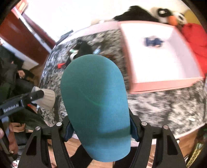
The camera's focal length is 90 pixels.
(1) Looking at the picture, what's the actual width of the teal oval case located at [95, 103] (centimetres)? Format: JSON
Solution: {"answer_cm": 5.0}
(2) Between the box located at [161, 54] and the teal oval case located at [95, 103], which is at greater depth? Format: JSON
Solution: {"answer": "box"}
